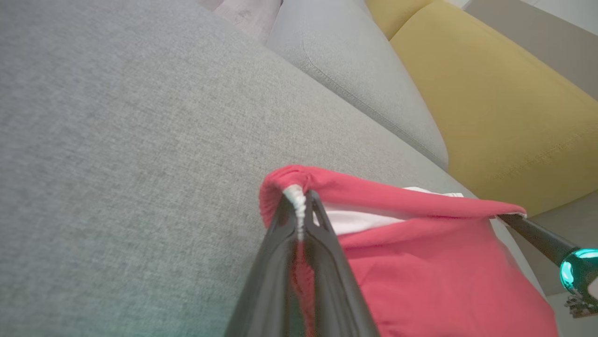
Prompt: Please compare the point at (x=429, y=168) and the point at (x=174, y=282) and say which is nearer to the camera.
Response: point at (x=174, y=282)

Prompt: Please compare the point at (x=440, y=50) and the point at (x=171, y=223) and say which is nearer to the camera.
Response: point at (x=171, y=223)

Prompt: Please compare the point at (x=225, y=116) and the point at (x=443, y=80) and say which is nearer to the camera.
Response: point at (x=225, y=116)

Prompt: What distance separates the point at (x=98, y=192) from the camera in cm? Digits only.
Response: 9

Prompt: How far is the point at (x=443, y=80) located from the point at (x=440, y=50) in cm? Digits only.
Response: 19

